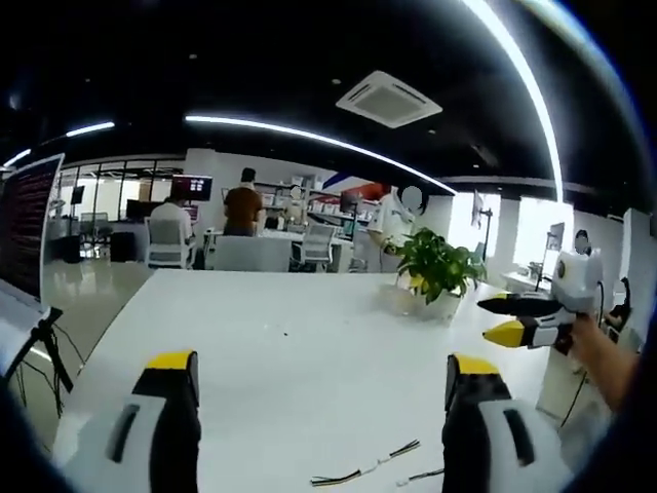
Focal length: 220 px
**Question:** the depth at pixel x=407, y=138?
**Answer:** roughly 342.1 cm

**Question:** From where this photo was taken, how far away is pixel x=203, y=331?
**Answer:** roughly 47.5 cm

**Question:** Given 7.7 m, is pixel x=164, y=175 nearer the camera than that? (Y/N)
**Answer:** Y

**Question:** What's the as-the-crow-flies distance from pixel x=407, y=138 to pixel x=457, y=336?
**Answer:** roughly 387.9 cm

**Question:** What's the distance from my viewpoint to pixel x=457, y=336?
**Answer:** roughly 61.0 cm

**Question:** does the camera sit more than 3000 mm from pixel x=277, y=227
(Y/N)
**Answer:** Y

